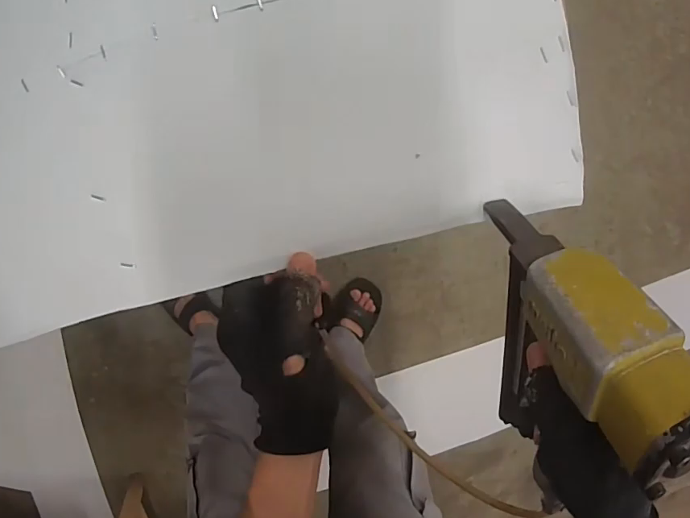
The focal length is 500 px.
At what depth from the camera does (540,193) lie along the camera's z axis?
1.028ft

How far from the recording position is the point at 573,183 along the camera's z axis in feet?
1.026

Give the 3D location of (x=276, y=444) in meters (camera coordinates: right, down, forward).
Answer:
(-0.050, 0.124, 0.320)

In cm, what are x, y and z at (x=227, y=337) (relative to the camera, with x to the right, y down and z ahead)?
(-7.9, 5.1, 32.4)

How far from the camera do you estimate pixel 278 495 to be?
0.312m

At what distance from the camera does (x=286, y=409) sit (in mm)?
312

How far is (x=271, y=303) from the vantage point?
0.307 m

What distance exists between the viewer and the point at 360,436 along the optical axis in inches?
30.62

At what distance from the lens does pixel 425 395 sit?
1.125m

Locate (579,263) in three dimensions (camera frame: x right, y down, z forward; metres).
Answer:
(0.113, 0.001, 0.222)

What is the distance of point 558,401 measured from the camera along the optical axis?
0.221 meters

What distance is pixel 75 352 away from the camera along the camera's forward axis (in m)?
1.237
